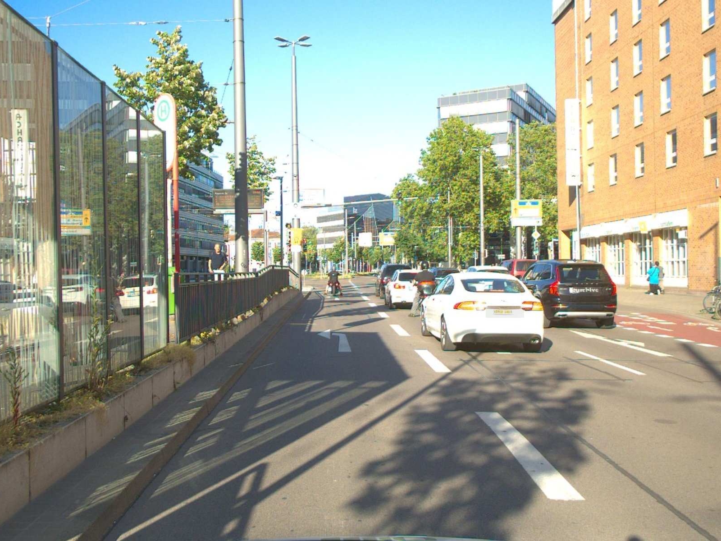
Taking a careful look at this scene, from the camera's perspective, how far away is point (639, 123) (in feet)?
138

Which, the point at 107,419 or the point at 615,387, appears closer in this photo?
the point at 107,419

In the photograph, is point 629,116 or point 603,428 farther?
point 629,116

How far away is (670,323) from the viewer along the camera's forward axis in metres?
21.5

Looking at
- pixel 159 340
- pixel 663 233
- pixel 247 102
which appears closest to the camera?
pixel 159 340

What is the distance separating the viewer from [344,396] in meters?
8.89

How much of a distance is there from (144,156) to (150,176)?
0.52 m

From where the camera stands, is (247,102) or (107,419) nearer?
(107,419)

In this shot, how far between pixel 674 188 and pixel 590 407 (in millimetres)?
32664

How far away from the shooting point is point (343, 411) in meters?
7.83

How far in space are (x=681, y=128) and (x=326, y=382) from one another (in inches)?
1284

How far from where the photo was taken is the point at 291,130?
142ft

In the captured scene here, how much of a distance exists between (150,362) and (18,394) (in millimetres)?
3296

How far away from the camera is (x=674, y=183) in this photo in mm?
37574

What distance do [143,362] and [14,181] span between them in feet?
11.4

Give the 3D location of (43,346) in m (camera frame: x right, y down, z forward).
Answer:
(-2.29, 0.52, 5.18)

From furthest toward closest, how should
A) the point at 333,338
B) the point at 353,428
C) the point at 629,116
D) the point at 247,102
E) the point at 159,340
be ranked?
the point at 629,116 > the point at 247,102 > the point at 333,338 > the point at 159,340 > the point at 353,428

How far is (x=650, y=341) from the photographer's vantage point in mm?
16078

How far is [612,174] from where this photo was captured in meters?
46.1

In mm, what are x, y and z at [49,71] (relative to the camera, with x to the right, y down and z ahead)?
(-2332, -1424, 5386)

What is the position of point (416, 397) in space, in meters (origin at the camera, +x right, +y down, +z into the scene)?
(0.67, 1.46, 8.79)

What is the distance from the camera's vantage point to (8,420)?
4.50 metres

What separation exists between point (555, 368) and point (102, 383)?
7591mm
